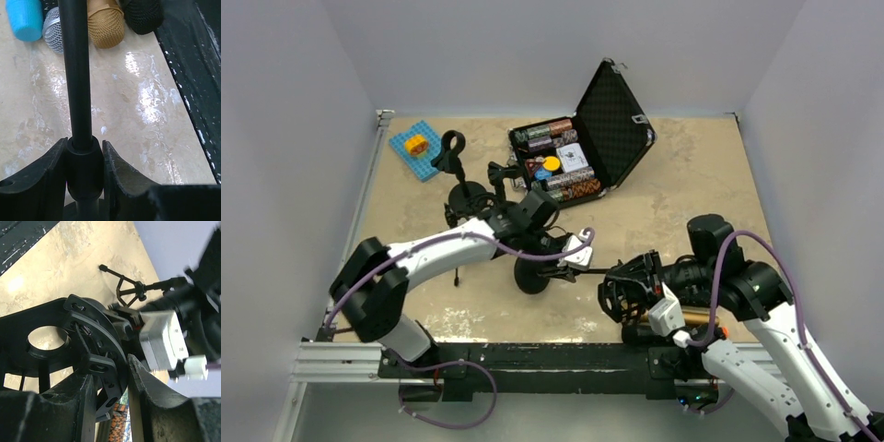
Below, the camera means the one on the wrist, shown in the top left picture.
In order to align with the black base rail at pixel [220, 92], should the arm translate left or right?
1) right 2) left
1)
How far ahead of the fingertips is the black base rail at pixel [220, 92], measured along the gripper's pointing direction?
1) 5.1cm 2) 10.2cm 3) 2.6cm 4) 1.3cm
2)
